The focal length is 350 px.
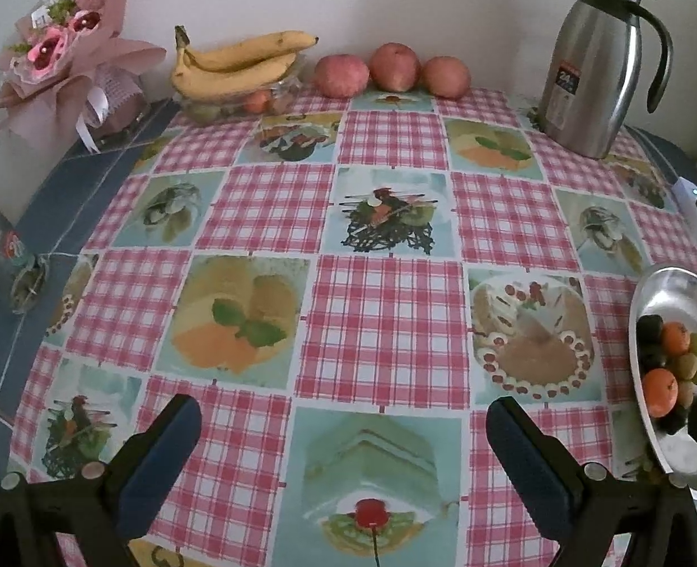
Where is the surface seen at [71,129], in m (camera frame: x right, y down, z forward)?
(-0.418, -0.241, 0.356)

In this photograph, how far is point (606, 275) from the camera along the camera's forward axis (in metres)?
0.267

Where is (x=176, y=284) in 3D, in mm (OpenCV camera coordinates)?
(-155, 0, 283)

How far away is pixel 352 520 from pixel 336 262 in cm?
19.8

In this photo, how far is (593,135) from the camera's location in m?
0.347

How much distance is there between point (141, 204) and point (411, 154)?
32.1 centimetres

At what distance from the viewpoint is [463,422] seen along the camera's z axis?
210mm

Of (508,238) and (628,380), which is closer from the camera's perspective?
(628,380)

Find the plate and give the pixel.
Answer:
(670,288)

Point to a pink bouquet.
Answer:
[66, 53]

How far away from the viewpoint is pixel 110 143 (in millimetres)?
455

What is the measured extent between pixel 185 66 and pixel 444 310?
469mm

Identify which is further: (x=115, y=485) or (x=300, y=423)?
(x=300, y=423)

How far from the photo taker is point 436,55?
442 millimetres

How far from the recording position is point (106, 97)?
0.353 m

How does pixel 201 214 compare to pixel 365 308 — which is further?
pixel 201 214

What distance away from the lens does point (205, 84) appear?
15.14 inches

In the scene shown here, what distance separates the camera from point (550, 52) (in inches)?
15.52

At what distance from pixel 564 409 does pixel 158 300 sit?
347 mm
